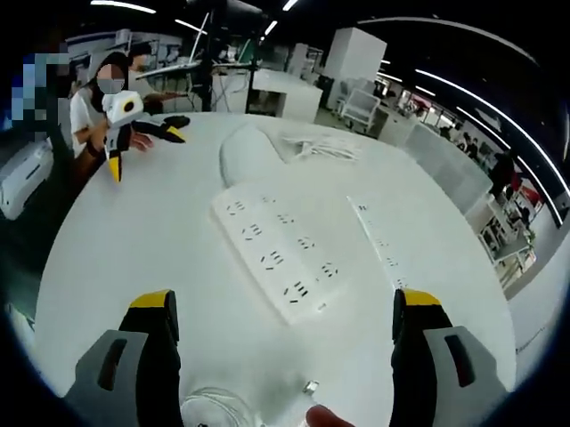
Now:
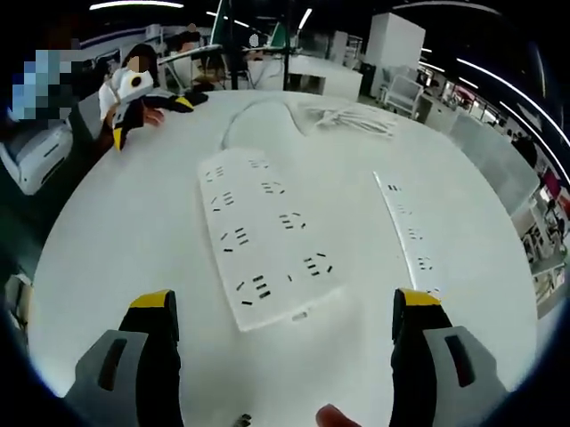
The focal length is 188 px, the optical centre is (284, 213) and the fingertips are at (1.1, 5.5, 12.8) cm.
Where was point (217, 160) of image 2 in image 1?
[232, 194]
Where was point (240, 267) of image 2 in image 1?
[281, 279]
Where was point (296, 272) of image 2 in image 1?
[319, 275]
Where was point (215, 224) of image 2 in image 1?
[251, 250]
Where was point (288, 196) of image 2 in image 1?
[298, 224]
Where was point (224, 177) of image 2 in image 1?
[246, 211]
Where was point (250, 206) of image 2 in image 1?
[274, 235]
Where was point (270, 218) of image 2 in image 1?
[291, 242]
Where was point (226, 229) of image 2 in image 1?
[261, 253]
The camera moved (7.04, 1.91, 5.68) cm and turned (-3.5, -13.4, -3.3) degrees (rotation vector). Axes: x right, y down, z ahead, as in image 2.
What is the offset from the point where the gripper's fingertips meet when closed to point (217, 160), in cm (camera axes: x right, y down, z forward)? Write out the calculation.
Match in image 1: (232, 194)
Lens distortion: small
Without the rotation = (232, 194) rotated by (3.5, 13.4, 3.3) degrees = (278, 181)
Shift in x = 278 - 217 = 61 px
Pixels from centre = 278 - 284 = -6 px
Depth = (focal length * move right - pixels from centre * move ahead) / shift = (188 * 7.04 - (-6) * 5.68) / 61 = (1323.52 - (-34.08)) / 61 = 1357.6 / 61 = 22.3 cm
Right of the camera: about -8.6 cm
Down from the camera: about -6.7 cm
From the fingertips = (right, down, depth) - fingertips = (-8.6, -6.7, 22.3) - (1.1, 5.5, 12.8) = (-9.7, -12.2, 9.5) cm
Is that point where the fingertips would close? no
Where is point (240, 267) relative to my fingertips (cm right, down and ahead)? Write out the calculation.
Match in image 1: (281, 279)
Lens distortion: small
Without the rotation = (281, 279) rotated by (3.5, 13.4, 3.3) degrees = (322, 269)
Shift in x = 322 - 240 = 82 px
Pixels from centre = 322 - 284 = 38 px
Depth = (focal length * move right - pixels from centre * move ahead) / shift = (188 * 7.04 - 38 * 5.68) / 82 = (1323.52 - 215.84) / 82 = 1107.68 / 82 = 13.5 cm
Right of the camera: about -3.4 cm
Down from the camera: about 4.1 cm
From the fingertips = (right, down, depth) - fingertips = (-3.4, 4.1, 13.5) - (1.1, 5.5, 12.8) = (-4.5, -1.4, 0.7) cm
Is that point where the fingertips would close? maybe
